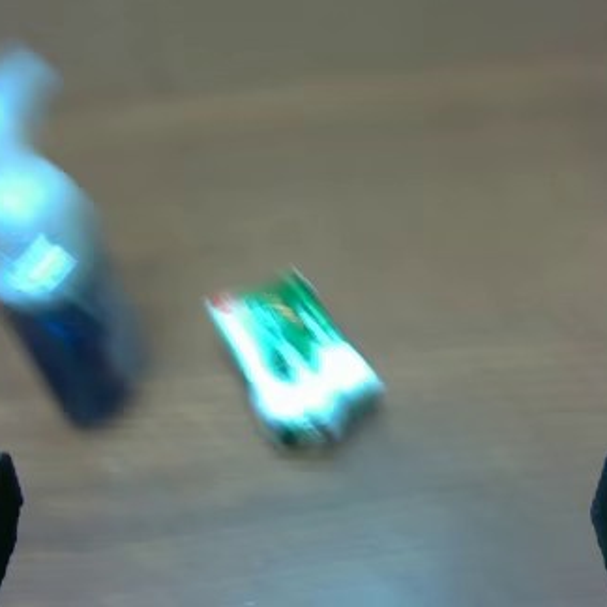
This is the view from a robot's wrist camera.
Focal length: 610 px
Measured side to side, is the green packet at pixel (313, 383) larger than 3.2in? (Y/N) N
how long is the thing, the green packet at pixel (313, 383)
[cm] 9.1cm
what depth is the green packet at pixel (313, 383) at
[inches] 11.0in
